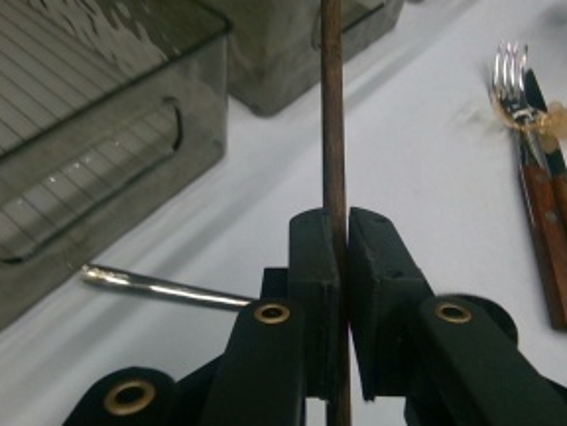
> Where along the depth axis is the spot at (22,148), counting from the camera? Use a full sentence.
From the lens, the spot at (22,148) is about 0.128m away.
> How far back from the lens is the spot at (40,387)? Use a full sentence.
The spot at (40,387) lies at roughly 0.162m from the camera.
> camera-to-spot at (508,4) minus camera-to-spot at (382,174)? Use a full sentence.
How much farther the spot at (508,4) is than the spot at (382,174) from the camera: 0.124m.
> Can you tell me whether the spot at (508,355) or the spot at (237,196) is closer to the camera? Use a full sentence.
Of the two, the spot at (508,355) and the spot at (237,196), the one nearest the camera is the spot at (508,355).
> How far away from the viewer does the spot at (524,60) sit? Use a full sentence.
The camera's distance to the spot at (524,60) comes out to 0.317m.
